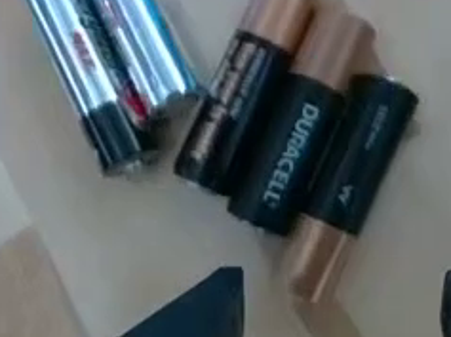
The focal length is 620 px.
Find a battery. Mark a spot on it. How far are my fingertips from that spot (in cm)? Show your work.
Where the fingertips would meet: pixel (350, 301), depth ~ 11.0 cm
Battery: pixel (94, 80), depth ~ 12.9 cm
Forward = object depth - fingertip depth = 12.9 - 11.0 = 1.9 cm
Right of the fingertips ~ -5.2 cm
Down from the fingertips ~ -4.3 cm
Total distance = sqrt(forward**2 + right**2 + down**2) = sqrt(1.9**2 + (-5.2)**2 + (-4.3)**2) = 7.0 cm
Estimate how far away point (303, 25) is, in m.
0.130
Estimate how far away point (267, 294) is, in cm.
13.6
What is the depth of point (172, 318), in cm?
8.3
